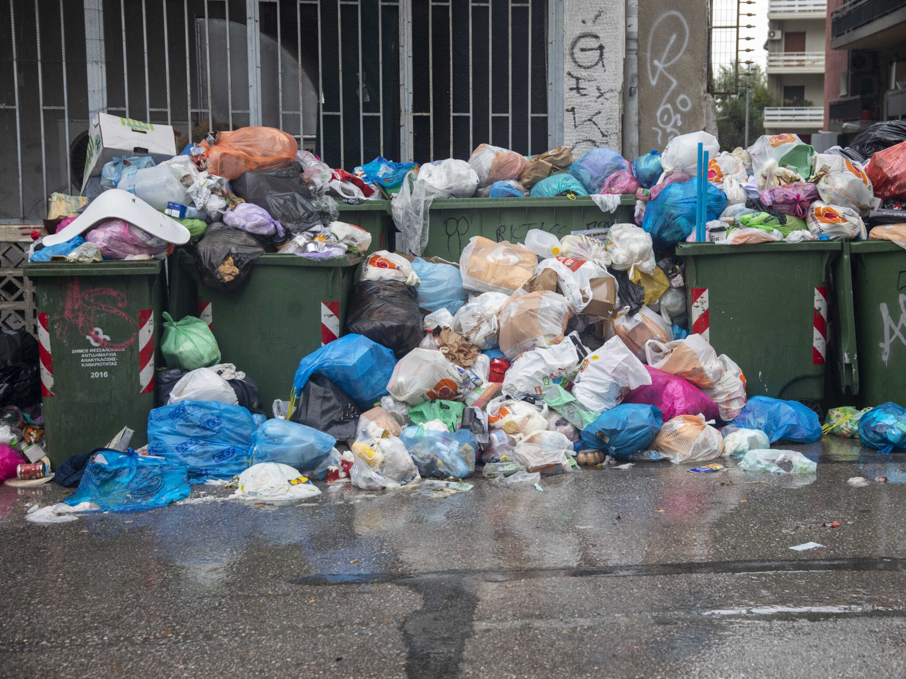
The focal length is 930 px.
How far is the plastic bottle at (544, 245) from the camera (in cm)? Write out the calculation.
Edge pixels: (524, 243), (559, 243)
Real size ~ 21.7 cm
Size in the image = 559 - 524 = 35 px
Depth = focal length * real size / size in the image = 930 * 21.7 / 35 = 576.6 cm
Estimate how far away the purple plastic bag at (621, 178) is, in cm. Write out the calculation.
Edge pixels: (601, 186), (639, 186)
Real size ~ 24.6 cm
Size in the image = 639 - 601 = 38 px
Depth = focal length * real size / size in the image = 930 * 24.6 / 38 = 602.1 cm
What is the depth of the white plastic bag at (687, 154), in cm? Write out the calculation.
Edge pixels: (661, 152), (718, 152)
Real size ~ 35.9 cm
Size in the image = 718 - 661 = 57 px
Depth = focal length * real size / size in the image = 930 * 35.9 / 57 = 585.7 cm
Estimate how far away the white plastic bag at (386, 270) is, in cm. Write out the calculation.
Edge pixels: (361, 273), (419, 279)
Real size ~ 34.2 cm
Size in the image = sqrt((419 - 361)**2 + (279 - 273)**2) = 58 px
Depth = focal length * real size / size in the image = 930 * 34.2 / 58 = 548.4 cm
